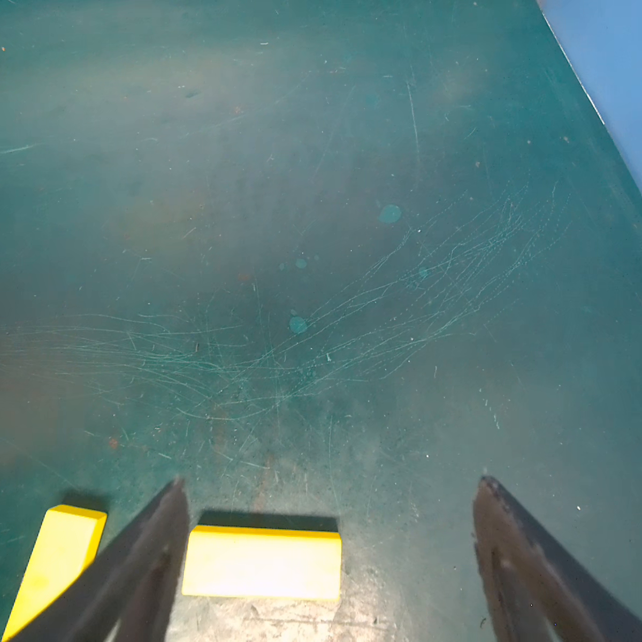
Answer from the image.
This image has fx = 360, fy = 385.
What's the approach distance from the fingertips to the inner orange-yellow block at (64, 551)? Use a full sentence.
For the fingertips to be even with the inner orange-yellow block at (64, 551), the arm must advance 66 millimetres.
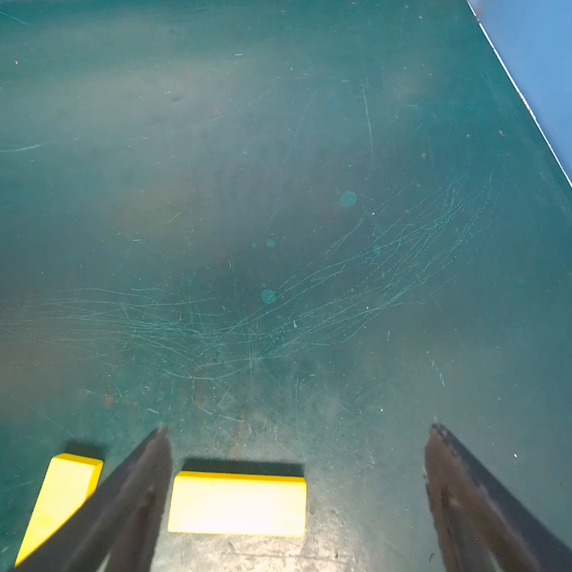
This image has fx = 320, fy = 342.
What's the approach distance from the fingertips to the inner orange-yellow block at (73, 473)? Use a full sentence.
For the fingertips to be even with the inner orange-yellow block at (73, 473), the arm must advance 77 millimetres.
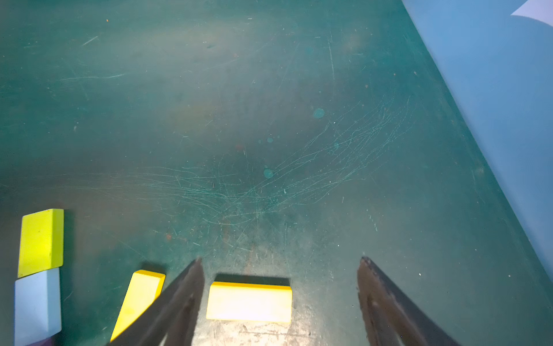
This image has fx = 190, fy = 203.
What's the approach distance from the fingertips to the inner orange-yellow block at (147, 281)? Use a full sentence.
For the fingertips to be even with the inner orange-yellow block at (147, 281), the arm must advance 75 millimetres.
